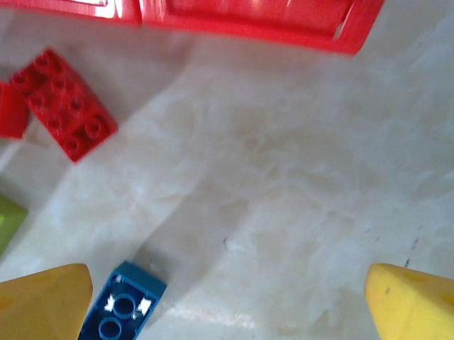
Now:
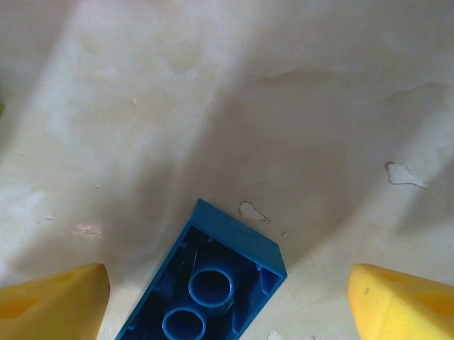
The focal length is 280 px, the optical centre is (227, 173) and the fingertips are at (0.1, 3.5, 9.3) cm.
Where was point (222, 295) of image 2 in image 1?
[129, 311]
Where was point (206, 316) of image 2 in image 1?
[122, 324]
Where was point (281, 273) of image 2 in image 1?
[158, 297]
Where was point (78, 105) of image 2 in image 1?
[66, 211]
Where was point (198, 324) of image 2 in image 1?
[118, 328]
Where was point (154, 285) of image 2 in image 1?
[95, 304]
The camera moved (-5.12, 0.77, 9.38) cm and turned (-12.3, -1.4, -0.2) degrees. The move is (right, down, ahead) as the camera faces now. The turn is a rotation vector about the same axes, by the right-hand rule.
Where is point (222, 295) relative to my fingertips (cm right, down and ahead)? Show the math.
In image 1: (129, 311)
Lens distortion: small
With the camera's turn undone = (129, 311) rotated by (12.3, 1.4, 0.2) degrees = (143, 241)
Parallax in x = 143 - 222 = -79 px
Pixels from centre = 143 - 227 = -84 px
Depth = (focal length * move right - pixels from centre * move ahead) / parallax = (280 * (-5.12) - (-84) * 9.38) / (-79) = (-1433.6 - (-787.92)) / (-79) = -645.68 / (-79) = 8.2 cm
Right of the camera = (x - centre x) * depth / focal length = (222 - 227) * 8.2 / 280 = -0.1 cm
Down from the camera = (y - centre y) * depth / focal length = (295 - 173) * 8.2 / 280 = 3.6 cm
Offset = (right, down, depth) - fingertips = (-0.1, 3.6, 8.2) - (0.1, 3.5, 9.3) = (-0.2, 0.1, -1.1) cm
Between the fingers? yes
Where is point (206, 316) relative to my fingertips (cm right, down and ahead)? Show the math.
In image 1: (122, 324)
Lens distortion: small
With the camera's turn undone = (122, 324) rotated by (12.3, 1.4, 0.2) degrees = (138, 252)
Parallax in x = 138 - 206 = -68 px
Pixels from centre = 138 - 227 = -89 px
Depth = (focal length * move right - pixels from centre * move ahead) / parallax = (280 * (-5.12) - (-89) * 9.38) / (-68) = (-1433.6 - (-834.82)) / (-68) = -598.78 / (-68) = 8.8 cm
Right of the camera = (x - centre x) * depth / focal length = (206 - 227) * 8.8 / 280 = -0.7 cm
Down from the camera = (y - centre y) * depth / focal length = (316 - 173) * 8.8 / 280 = 4.5 cm
Offset = (right, down, depth) - fingertips = (-0.7, 4.5, 8.8) - (0.1, 3.5, 9.3) = (-0.8, 1.0, -0.5) cm
Between the fingers? yes
